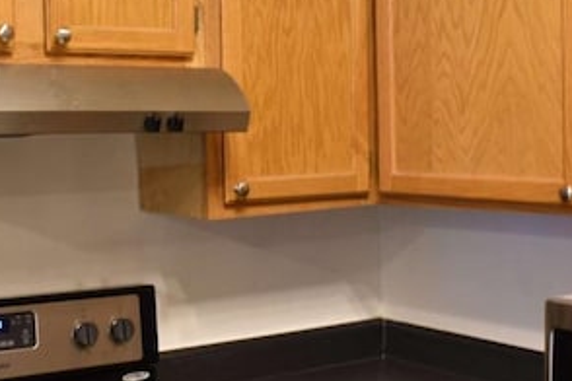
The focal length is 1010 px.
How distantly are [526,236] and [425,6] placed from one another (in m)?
0.60

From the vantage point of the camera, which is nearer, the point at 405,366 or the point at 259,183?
the point at 259,183

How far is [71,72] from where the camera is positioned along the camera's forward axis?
179 centimetres

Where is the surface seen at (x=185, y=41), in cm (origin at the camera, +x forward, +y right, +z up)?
(198, -20, 29)

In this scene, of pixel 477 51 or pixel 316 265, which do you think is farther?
pixel 316 265

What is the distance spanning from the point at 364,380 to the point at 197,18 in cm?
102

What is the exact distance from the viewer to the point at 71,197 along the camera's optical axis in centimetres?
220

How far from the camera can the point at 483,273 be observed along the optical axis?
8.20 feet

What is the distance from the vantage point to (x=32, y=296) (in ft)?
6.76

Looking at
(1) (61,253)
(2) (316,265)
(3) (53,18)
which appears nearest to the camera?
(3) (53,18)

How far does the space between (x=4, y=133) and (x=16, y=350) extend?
1.89 feet

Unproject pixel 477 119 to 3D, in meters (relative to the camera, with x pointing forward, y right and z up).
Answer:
(2.10, 0.39, 0.15)

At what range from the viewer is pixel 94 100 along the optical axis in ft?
5.77

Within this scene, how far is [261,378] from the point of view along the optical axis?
2479mm

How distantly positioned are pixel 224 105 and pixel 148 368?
0.65 metres

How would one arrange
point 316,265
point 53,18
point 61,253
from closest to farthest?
1. point 53,18
2. point 61,253
3. point 316,265

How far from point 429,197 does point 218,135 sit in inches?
19.3

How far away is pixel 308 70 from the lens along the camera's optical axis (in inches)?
85.8

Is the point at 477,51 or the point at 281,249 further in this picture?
the point at 281,249

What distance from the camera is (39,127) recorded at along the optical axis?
1675 mm

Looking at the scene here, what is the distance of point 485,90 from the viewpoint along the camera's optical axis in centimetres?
208

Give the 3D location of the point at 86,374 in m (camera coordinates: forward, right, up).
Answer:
(2.11, -0.42, -0.39)

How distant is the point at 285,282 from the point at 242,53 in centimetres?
72
